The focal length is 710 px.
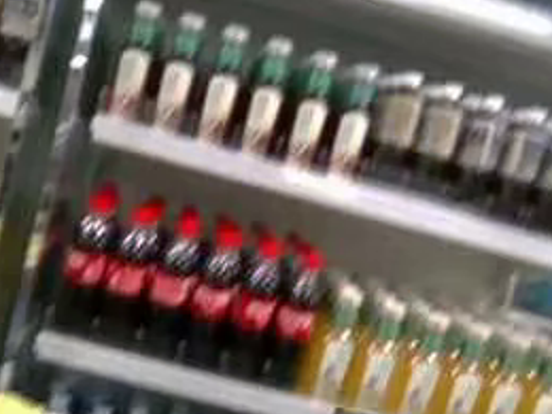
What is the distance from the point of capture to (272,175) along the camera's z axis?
872mm

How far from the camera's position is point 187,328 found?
0.831 m

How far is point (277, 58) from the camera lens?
0.900 meters

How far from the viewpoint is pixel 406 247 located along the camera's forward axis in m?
1.054
